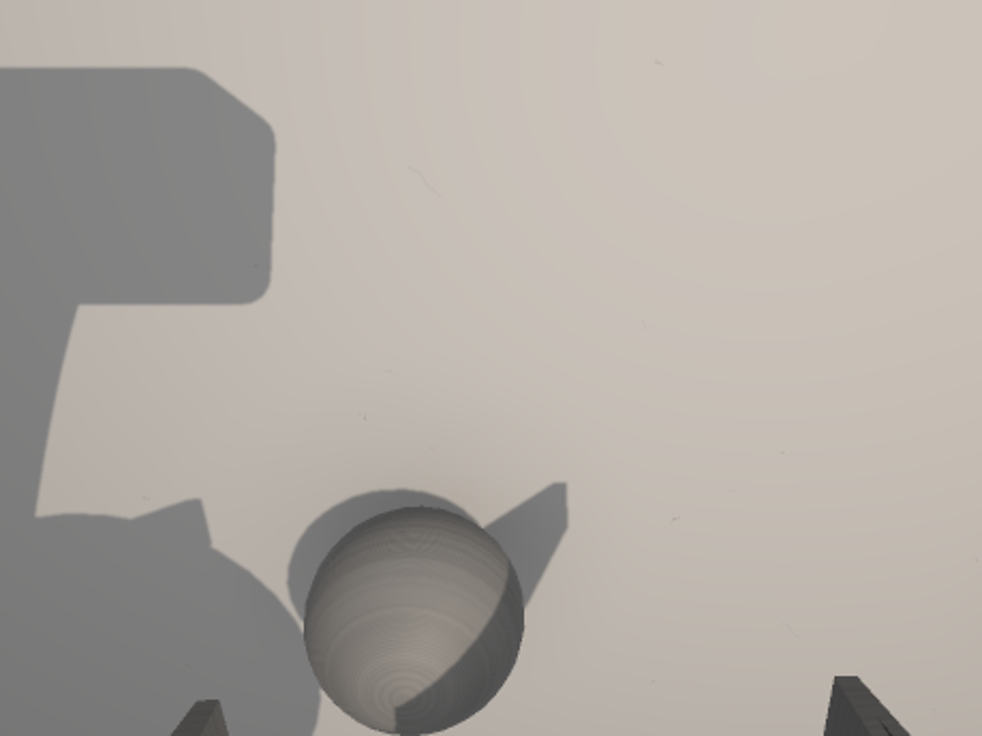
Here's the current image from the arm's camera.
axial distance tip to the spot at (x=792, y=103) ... 4.0 in
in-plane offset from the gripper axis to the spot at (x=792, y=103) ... 2.5 in to the right / 3.2 in up
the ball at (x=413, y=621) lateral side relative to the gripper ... left
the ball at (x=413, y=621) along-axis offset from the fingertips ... 1.9 in
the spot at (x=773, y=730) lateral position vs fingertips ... 3.5 in to the right
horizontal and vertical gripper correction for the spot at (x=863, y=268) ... 3.5 in to the right / 1.7 in up
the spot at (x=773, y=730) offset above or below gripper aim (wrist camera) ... 4.5 in down
